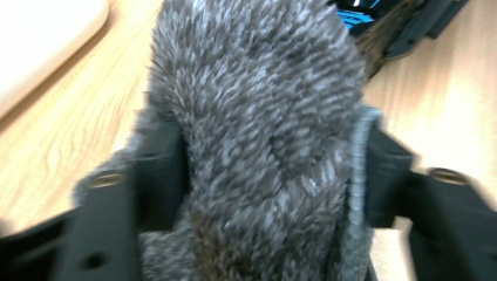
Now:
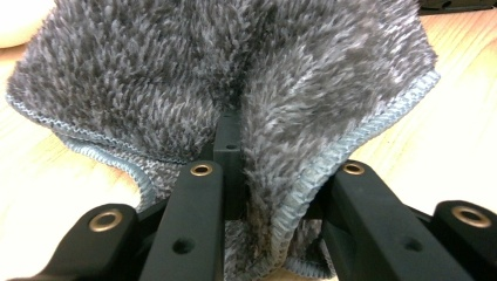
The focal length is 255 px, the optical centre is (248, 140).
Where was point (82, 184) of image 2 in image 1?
out of view
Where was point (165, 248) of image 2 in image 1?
on the gripper
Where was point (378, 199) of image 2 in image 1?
on the gripper
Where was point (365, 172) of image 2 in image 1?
on the gripper
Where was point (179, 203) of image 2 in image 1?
on the gripper
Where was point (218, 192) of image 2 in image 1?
on the gripper
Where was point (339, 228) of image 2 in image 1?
on the gripper
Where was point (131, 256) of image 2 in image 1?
on the gripper
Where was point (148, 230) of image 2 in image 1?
on the gripper
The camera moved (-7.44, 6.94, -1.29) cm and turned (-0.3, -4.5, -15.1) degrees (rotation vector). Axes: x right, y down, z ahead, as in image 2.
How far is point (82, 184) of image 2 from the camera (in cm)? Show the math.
In image 1: out of view, so can't triangulate
Estimated depth ≈ 11.9 cm
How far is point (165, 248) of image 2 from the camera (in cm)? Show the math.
In image 1: it moves with the camera, so can't triangulate
Estimated depth ≈ 5.0 cm
